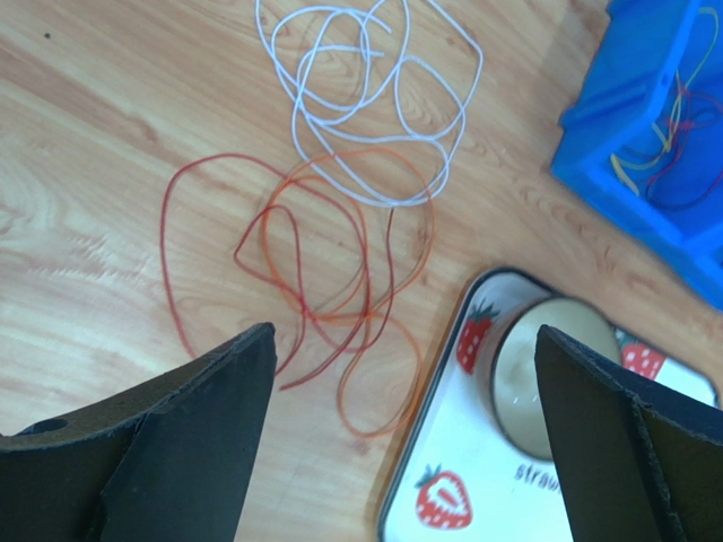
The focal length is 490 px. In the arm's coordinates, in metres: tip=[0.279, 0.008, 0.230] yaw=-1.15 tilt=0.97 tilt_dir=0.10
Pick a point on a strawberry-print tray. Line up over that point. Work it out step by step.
Strawberry-print tray: pixel (476, 494)
Where the gripper would land: (277, 306)
Error right in the image ≈ 0.171 m
Error up in the image ≈ -0.163 m
Image right, in the arm's axes = (cos(yaw), sin(yaw)) = (cos(-1.15), sin(-1.15)) = (0.408, -0.913)
Image up, in the arm's axes = (-sin(yaw), cos(yaw)) = (0.913, 0.408)
Move = error right × image right + error up × image up = 0.171 × (0.408, -0.913) + (-0.163) × (0.913, 0.408) = (-0.079, -0.223) m
Goal = tip + move = (0.279, 0.008) + (-0.079, -0.223) = (0.200, -0.215) m
Length of the move = √((-0.079)² + (-0.223)²) = 0.237 m
Lined up already (within 0.02 m)? 0.237 ≥ 0.02, so no
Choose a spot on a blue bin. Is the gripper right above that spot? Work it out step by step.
Blue bin: pixel (656, 42)
Where the gripper would land: (277, 306)
Error right in the image ≈ 0.277 m
Error up in the image ≈ 0.215 m
Image right, in the arm's axes = (cos(yaw), sin(yaw)) = (cos(-1.15), sin(-1.15)) = (0.408, -0.913)
Image up, in the arm's axes = (-sin(yaw), cos(yaw)) = (0.913, 0.408)
Move = error right × image right + error up × image up = 0.277 × (0.408, -0.913) + 0.215 × (0.913, 0.408) = (0.309, -0.165) m
Goal = tip + move = (0.279, 0.008) + (0.309, -0.165) = (0.588, -0.157) m
Length of the move = √(0.309² + (-0.165)²) = 0.350 m
Lined up (within 0.02 m)? 0.350 ≥ 0.02, so no
